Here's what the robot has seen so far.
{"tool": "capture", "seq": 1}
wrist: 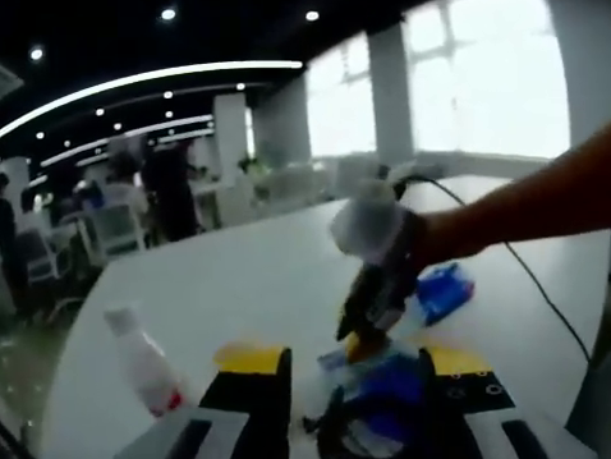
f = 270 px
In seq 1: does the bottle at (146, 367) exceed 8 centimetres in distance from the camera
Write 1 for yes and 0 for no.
1
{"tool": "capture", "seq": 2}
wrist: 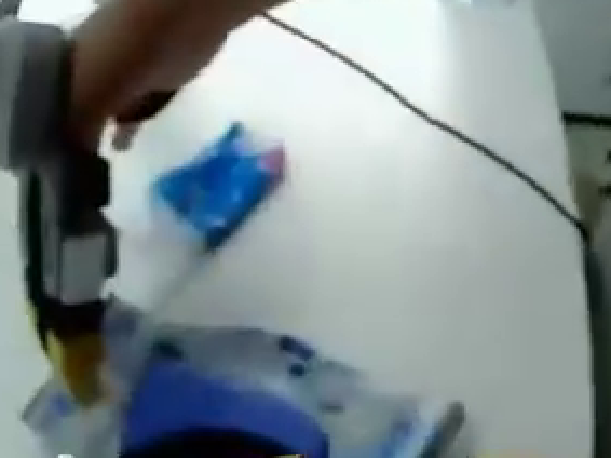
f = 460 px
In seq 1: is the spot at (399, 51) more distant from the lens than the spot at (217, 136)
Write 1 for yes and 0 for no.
0
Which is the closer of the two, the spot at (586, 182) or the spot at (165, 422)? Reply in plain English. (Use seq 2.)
Of the spot at (586, 182) and the spot at (165, 422), the lower depth value goes to the spot at (165, 422).
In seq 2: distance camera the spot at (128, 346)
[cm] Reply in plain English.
The spot at (128, 346) appears at a camera distance of 25 centimetres.
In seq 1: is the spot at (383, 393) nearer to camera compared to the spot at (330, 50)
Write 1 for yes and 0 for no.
1
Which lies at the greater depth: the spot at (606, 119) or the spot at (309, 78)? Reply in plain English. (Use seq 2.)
Of the two, the spot at (606, 119) and the spot at (309, 78), the farther is the spot at (606, 119).
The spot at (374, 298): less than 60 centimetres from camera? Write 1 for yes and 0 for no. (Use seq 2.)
1
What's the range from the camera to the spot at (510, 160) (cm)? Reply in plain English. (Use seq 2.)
The distance between the lens and the spot at (510, 160) is 36 centimetres.
